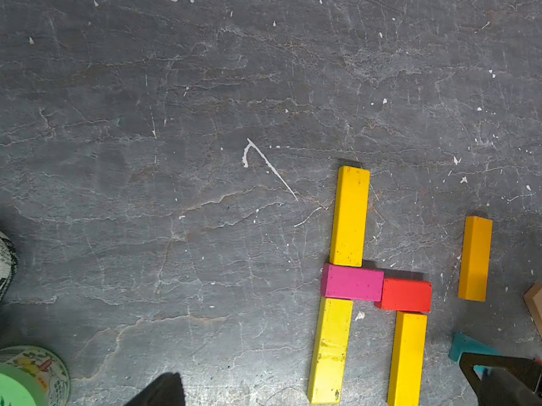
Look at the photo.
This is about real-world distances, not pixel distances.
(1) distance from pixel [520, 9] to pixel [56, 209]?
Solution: approx. 22.4 inches
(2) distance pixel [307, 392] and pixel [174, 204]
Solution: approx. 7.8 inches
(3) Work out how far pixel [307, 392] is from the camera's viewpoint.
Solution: approx. 11.1 inches
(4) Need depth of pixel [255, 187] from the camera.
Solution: approx. 11.7 inches
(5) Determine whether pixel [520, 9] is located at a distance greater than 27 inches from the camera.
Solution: no
